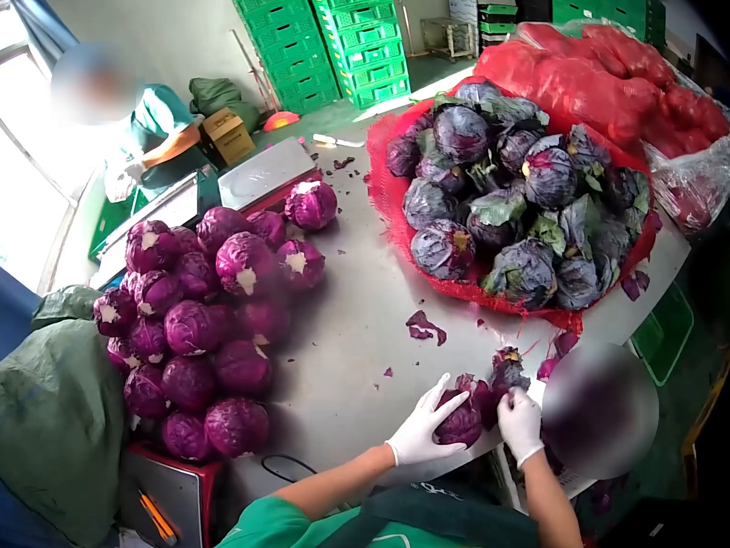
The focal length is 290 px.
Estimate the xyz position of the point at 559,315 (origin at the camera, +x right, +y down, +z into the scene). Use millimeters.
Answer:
(410, 83, 509)

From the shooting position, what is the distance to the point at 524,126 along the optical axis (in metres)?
0.516

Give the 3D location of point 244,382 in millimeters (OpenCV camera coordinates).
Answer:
(-223, 204, 486)

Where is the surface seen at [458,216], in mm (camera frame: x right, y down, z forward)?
(224, -135, 660)

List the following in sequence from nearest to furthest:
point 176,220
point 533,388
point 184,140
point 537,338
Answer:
point 533,388, point 537,338, point 176,220, point 184,140

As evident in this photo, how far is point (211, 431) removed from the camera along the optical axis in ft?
1.311

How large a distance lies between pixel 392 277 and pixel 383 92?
85.27 inches

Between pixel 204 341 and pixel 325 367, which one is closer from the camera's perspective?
pixel 204 341

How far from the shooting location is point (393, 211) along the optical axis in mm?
687

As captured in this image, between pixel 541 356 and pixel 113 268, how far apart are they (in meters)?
1.539

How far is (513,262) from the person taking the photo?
19.40 inches

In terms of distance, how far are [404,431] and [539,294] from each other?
341 millimetres

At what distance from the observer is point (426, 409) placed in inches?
16.37

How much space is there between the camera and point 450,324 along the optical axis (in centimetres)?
58.1

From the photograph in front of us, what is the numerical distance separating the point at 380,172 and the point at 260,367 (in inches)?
20.20

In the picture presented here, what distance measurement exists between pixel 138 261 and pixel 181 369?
23.8 cm

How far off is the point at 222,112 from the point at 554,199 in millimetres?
2654

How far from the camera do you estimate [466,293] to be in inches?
21.68

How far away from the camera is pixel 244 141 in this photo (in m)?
2.277

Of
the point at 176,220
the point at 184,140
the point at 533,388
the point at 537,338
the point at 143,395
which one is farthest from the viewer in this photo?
the point at 184,140

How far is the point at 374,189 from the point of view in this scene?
26.70 inches

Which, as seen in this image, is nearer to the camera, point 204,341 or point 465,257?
point 204,341

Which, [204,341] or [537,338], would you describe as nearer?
[204,341]
